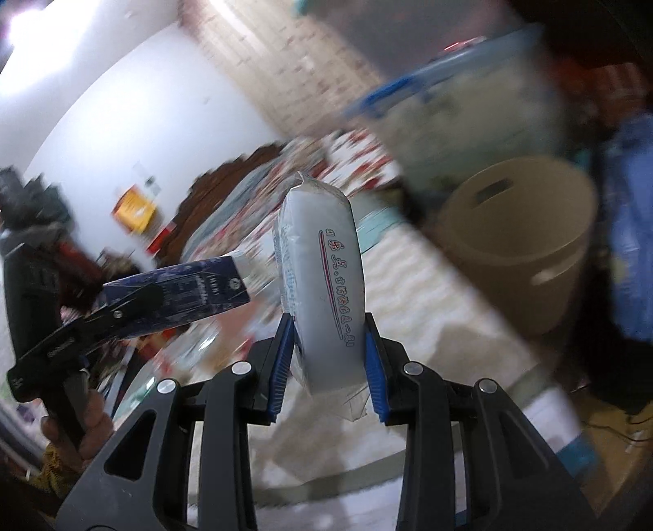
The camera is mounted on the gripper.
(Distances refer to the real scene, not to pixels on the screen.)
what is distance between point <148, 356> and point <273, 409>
roughly 204.4 centimeters
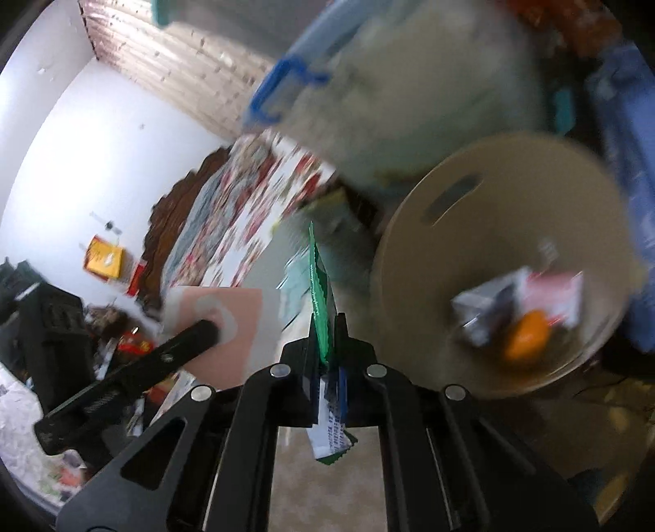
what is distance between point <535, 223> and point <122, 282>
roughly 280.6 centimeters
